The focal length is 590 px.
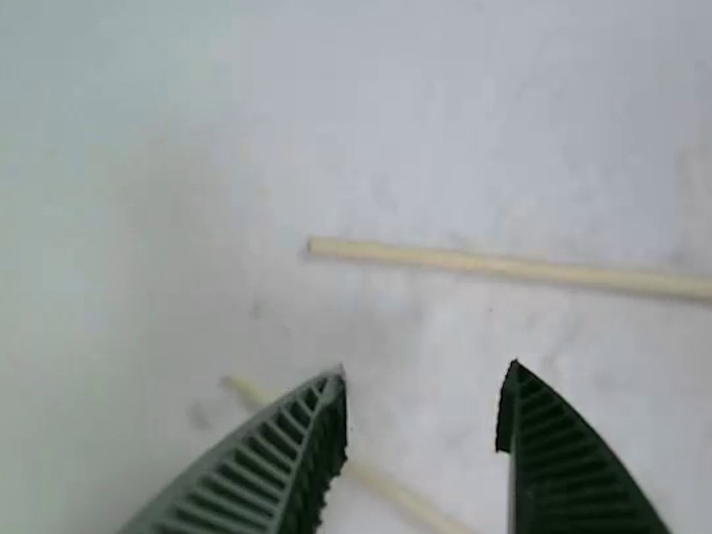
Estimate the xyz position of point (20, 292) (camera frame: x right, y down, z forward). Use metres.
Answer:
(-0.115, 0.009, 0.210)

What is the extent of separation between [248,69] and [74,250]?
91mm

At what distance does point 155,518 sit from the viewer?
0.09m

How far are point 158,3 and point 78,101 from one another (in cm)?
5.2

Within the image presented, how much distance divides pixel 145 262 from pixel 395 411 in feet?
0.32

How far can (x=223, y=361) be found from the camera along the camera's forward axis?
18.9 centimetres

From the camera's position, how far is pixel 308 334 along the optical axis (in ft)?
0.62

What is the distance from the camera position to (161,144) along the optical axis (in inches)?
8.72

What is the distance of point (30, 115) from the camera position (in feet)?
0.78

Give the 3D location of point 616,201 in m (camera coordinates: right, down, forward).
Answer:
(0.083, -0.021, 0.188)

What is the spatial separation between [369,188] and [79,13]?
151 mm

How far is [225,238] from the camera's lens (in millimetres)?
204

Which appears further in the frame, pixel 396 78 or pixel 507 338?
pixel 396 78

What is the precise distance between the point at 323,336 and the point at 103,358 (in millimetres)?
72

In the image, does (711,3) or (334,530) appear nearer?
(334,530)

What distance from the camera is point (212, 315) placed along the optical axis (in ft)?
0.64

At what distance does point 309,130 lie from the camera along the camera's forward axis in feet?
0.70

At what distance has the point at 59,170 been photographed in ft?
0.74

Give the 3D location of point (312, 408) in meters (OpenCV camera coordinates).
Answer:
(-0.008, 0.028, 0.116)

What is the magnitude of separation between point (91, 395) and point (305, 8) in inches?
6.33

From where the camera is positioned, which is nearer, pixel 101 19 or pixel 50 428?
pixel 50 428
